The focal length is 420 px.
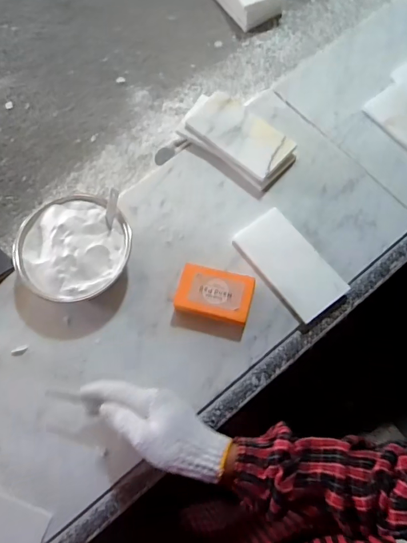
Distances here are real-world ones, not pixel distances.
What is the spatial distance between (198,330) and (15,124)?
1.483ft

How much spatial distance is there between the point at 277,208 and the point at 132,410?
0.327 metres

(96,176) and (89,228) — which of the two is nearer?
(89,228)

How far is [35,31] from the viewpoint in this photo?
2.443 feet

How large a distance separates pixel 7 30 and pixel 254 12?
1.421 ft

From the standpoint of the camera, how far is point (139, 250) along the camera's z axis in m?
0.573

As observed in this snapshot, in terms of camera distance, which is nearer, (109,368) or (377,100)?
(109,368)

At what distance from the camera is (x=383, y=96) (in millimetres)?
638

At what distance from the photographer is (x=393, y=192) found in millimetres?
593

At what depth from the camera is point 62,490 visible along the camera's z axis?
49.3cm

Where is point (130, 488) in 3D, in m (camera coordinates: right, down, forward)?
(-0.086, 0.254, 0.493)

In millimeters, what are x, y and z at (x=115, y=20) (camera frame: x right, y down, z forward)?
(-157, -446, 747)

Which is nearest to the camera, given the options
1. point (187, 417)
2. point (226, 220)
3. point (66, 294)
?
point (187, 417)

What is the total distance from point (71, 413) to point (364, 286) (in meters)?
0.409

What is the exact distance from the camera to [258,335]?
528 millimetres

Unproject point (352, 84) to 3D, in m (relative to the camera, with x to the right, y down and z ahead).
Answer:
(0.232, -0.291, 0.655)

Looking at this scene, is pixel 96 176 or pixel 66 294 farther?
pixel 96 176

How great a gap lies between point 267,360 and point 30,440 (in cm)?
30.6

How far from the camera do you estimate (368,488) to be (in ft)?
1.256

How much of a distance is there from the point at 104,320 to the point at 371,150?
1.479 ft

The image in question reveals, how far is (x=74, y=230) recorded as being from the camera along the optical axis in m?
0.541

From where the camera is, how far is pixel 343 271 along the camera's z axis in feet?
1.836

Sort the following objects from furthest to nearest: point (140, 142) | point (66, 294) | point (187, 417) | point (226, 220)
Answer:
point (140, 142)
point (226, 220)
point (66, 294)
point (187, 417)
